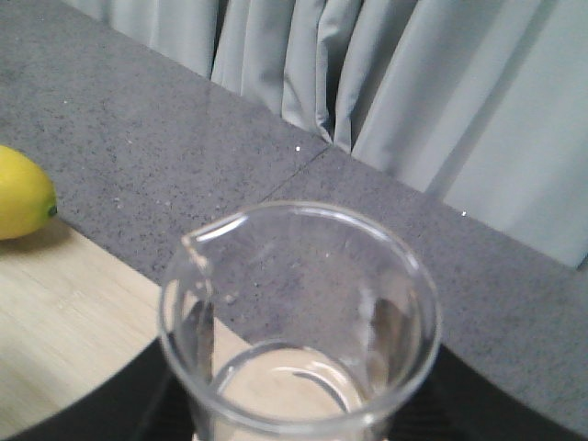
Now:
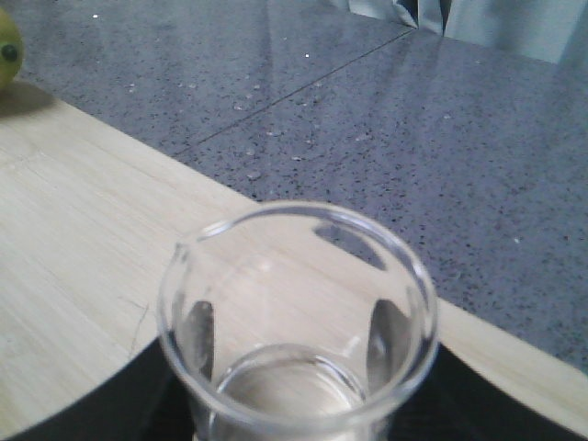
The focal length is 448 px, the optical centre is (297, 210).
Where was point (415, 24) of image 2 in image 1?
[331, 142]
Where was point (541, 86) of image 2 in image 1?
[412, 219]
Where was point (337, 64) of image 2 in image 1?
[275, 184]
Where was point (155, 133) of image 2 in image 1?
[147, 256]
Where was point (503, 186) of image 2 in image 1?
hidden
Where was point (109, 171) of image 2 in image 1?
[133, 310]
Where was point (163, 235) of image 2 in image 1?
hidden
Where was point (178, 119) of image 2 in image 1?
[162, 241]
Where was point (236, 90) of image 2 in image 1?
[202, 209]
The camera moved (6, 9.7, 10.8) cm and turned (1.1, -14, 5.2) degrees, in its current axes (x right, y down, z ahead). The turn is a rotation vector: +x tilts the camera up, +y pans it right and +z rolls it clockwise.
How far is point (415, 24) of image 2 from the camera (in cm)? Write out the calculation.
Match in image 1: (331, 142)
Lens distortion: small
Corrected for the turn = (331, 142) rotated by (-1.1, 14, -5.2) degrees = (439, 140)
Disparity in y = 140 − 24 = 116 px
Pixels from centre = 140 − 210 = -70 px
Depth = (focal length × move down − pixels from centre × move ahead) / disparity = (448 × 9.7 − (-70) × 10.8) / 116 = (4345.6 − (-756)) / 116 = 5101.6 / 116 = 44.0 cm
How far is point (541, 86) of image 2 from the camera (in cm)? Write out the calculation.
Match in image 1: (412, 219)
Lens distortion: small
Corrected for the turn = (412, 219) rotated by (-1.1, 14, -5.2) degrees = (540, 212)
Disparity in y = 212 − 86 = 126 px
Pixels from centre = 212 − 210 = 2 px
Depth = (focal length × move down − pixels from centre × move ahead) / disparity = (448 × 9.7 − 2 × 10.8) / 126 = (4345.6 − 21.6) / 126 = 4324 / 126 = 34.3 cm
